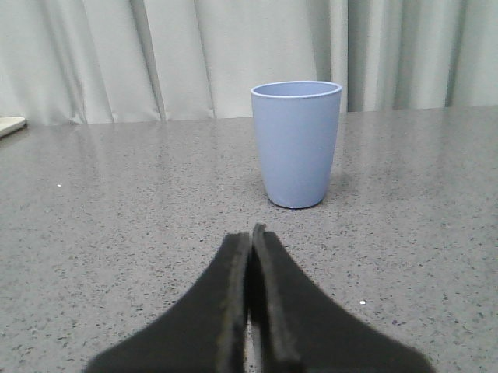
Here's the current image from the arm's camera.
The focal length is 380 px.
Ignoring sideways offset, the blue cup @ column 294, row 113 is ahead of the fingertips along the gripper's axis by 20.1 cm.
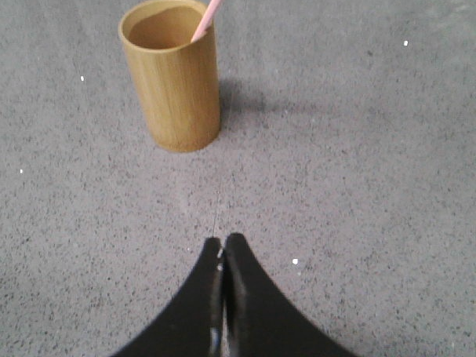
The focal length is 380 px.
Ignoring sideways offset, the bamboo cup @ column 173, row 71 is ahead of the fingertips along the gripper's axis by 22.0 cm.
